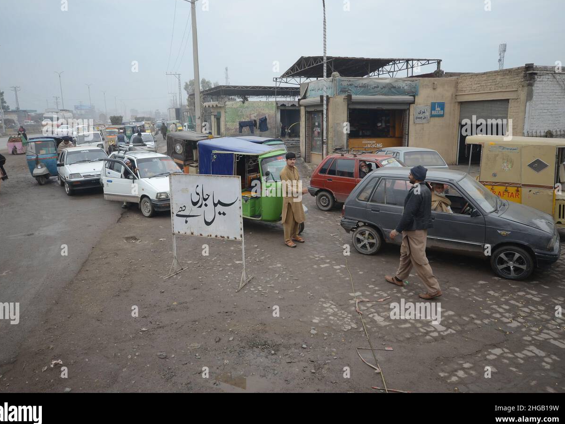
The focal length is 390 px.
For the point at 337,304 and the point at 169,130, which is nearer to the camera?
the point at 337,304

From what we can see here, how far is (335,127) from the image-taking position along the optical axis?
19.3 meters

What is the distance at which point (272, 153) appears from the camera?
936 cm

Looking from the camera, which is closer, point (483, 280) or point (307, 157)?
point (483, 280)

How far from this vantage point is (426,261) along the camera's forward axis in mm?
5757

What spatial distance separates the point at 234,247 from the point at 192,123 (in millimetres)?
40967

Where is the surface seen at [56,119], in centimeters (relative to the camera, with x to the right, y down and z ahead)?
(-1948, -794, 3294)

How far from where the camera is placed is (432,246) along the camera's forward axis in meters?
7.02

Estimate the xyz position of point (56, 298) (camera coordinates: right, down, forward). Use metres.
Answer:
(-3.61, 1.38, 6.12)

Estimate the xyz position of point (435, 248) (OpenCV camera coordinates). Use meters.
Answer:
(2.76, 0.65, 7.01)

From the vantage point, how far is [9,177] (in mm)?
19178

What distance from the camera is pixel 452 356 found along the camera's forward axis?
4.43 meters

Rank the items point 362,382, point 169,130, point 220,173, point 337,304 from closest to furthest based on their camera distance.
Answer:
point 362,382, point 337,304, point 220,173, point 169,130

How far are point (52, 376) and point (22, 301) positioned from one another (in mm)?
2490

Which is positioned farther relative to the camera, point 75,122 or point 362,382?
point 75,122

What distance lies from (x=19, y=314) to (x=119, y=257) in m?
2.49

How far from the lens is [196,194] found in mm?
6965

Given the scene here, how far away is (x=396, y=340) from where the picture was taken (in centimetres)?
479

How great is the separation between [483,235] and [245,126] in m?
30.1

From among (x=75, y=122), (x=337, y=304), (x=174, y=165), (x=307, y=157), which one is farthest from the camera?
(x=75, y=122)

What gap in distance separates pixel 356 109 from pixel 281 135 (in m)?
17.8

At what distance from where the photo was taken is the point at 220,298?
19.8 ft

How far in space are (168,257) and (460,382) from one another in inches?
229
